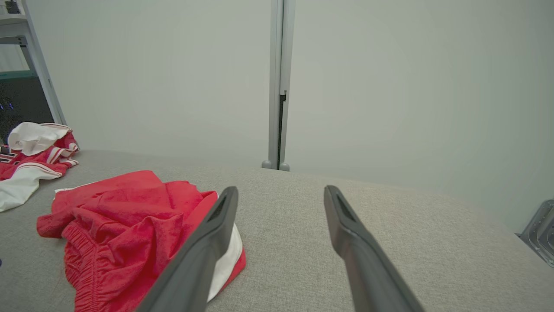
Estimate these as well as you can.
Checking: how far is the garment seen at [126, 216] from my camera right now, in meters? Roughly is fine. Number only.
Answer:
0.21
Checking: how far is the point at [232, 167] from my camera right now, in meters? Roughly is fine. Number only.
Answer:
0.48
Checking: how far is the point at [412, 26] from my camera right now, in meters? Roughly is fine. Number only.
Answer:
0.57
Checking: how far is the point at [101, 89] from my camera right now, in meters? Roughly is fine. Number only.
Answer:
0.85
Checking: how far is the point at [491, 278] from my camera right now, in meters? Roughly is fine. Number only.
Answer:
0.25
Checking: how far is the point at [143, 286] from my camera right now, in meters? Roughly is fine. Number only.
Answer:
0.19
